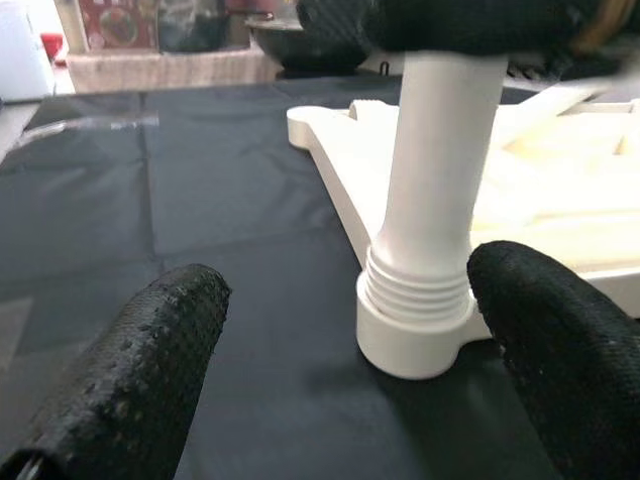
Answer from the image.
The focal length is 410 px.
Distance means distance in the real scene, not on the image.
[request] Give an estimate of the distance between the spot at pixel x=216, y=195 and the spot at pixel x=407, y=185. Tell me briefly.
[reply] Around 0.22 metres, point to point.
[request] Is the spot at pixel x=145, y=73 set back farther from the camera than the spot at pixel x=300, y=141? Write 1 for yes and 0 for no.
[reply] 1
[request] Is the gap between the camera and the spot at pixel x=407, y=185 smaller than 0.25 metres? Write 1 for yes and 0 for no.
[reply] 1
